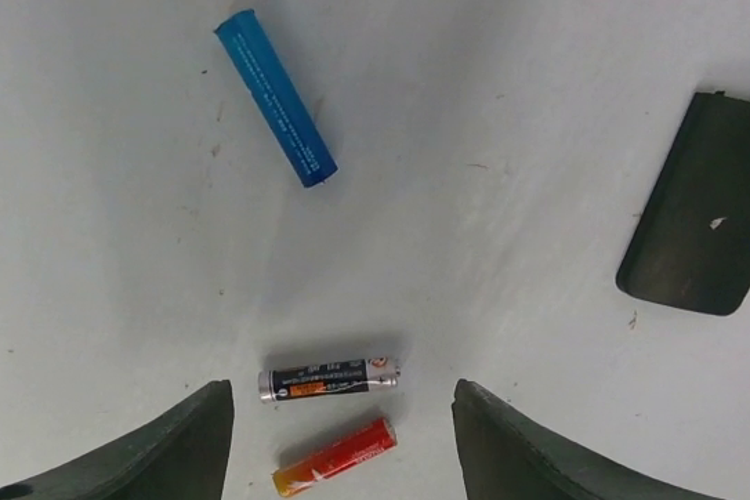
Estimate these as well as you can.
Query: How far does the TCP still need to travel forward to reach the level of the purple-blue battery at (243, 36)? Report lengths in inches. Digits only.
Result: 2.0
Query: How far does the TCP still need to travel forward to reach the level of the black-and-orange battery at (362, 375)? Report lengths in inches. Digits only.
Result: 0.5
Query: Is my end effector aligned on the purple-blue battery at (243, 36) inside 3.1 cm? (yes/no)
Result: no
